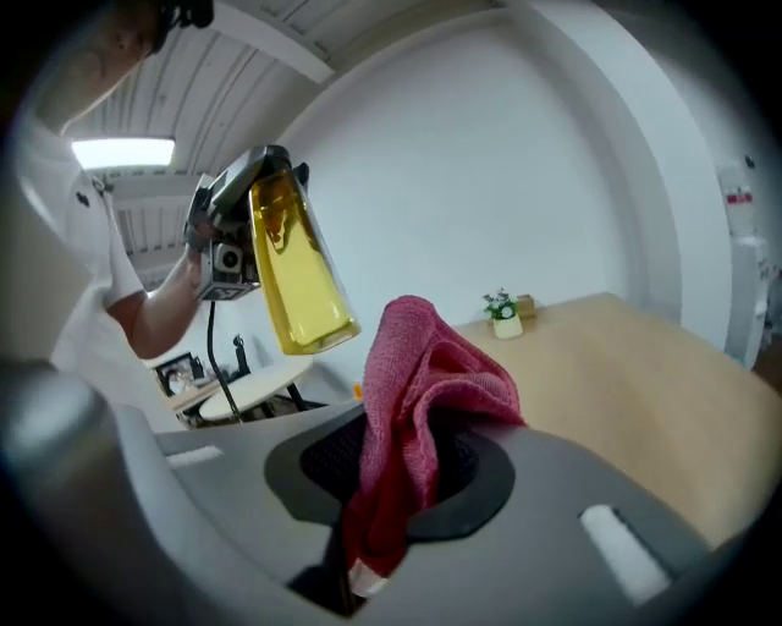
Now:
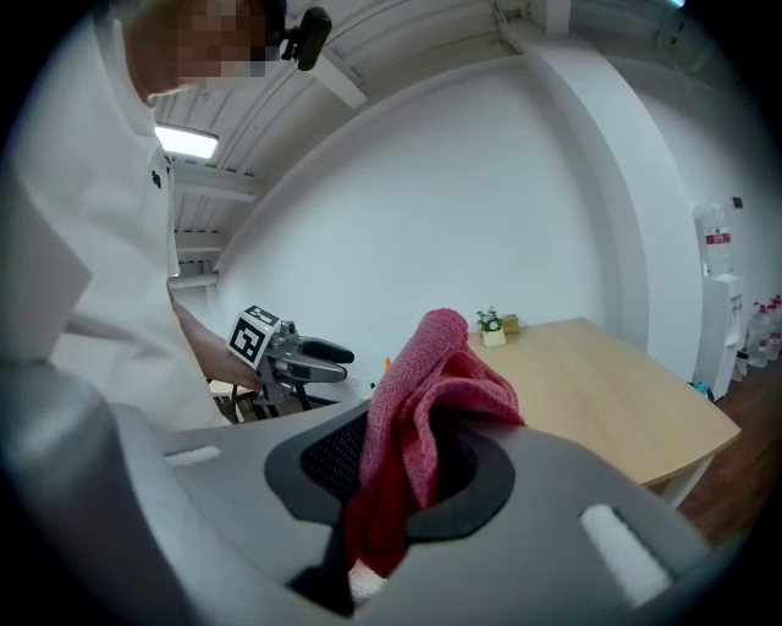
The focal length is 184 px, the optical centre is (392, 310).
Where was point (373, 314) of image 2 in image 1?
[363, 309]
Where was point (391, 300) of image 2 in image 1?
[381, 290]
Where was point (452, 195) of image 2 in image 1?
[439, 158]
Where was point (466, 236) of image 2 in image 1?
[460, 205]
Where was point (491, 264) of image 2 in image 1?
[495, 236]
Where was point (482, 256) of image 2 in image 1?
[482, 226]
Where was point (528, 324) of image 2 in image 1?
[545, 305]
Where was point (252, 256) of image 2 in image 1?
hidden
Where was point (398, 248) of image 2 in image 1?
[383, 229]
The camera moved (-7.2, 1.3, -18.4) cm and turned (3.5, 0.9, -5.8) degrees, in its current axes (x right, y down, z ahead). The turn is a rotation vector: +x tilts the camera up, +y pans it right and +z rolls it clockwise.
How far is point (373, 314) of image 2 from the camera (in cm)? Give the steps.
Match in image 1: (363, 309)
Lens distortion: small
Without the rotation = (363, 309) rotated by (-3.5, -0.9, 5.8) degrees = (360, 317)
Shift in x = 360 - 373 = -13 px
Pixels from centre = 360 - 392 = -32 px
Depth = (focal length * move right - pixels from centre * move ahead) / shift = (184 * (-7.2) - (-32) * (-18.4)) / (-13) = (-1324.8 - 588.8) / (-13) = -1913.6 / (-13) = 147.2 cm
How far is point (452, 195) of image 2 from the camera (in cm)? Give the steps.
Match in image 1: (439, 158)
Lens distortion: too large to triangulate
Estimated depth: about 102.0 cm
